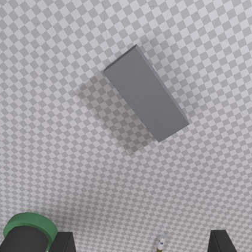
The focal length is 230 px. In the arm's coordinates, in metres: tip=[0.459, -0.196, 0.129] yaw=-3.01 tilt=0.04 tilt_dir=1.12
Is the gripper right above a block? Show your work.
Block: pixel (146, 93)
Going straight down, the gripper lands at: (143, 92)
Gap right in the image: about 0.003 m
Gap up in the image: about -0.001 m
Image right, in the arm's axes = (cos(yaw), sin(yaw)) = (cos(-3.01), sin(-3.01)) = (-0.991, -0.131)
Image up, in the arm's axes = (-sin(yaw), cos(yaw)) = (0.131, -0.991)
Move = gap right * image right + gap up * image up = 0.003 * (-0.991, -0.131) + (-0.001) * (0.131, -0.991) = (-0.003, 0.001) m
Target = tip + move = (0.459, -0.196) + (-0.003, 0.001) = (0.456, -0.195) m
Distance to move = sqrt((-0.003)^2 + 0.001^2) = 0.003 m
Lined up (within 0.02 m)? 0.003 < 0.02, so yes
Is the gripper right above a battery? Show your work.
Battery: pixel (161, 244)
Going straight down, the gripper lands at: (143, 92)
Gap right in the image: about 0.029 m
Gap up in the image: about -0.291 m
Image right, in the arm's axes = (cos(yaw), sin(yaw)) = (cos(-3.01), sin(-3.01)) = (-0.991, -0.131)
Image up, in the arm's axes = (-sin(yaw), cos(yaw)) = (0.131, -0.991)
Move = gap right * image right + gap up * image up = 0.029 * (-0.991, -0.131) + (-0.291) * (0.131, -0.991) = (-0.067, 0.285) m
Target = tip + move = (0.459, -0.196) + (-0.067, 0.285) = (0.392, 0.089) m
Distance to move = sqrt((-0.067)^2 + 0.285^2) = 0.293 m
Lined up (within 0.02 m)? 0.293 >= 0.02, so no
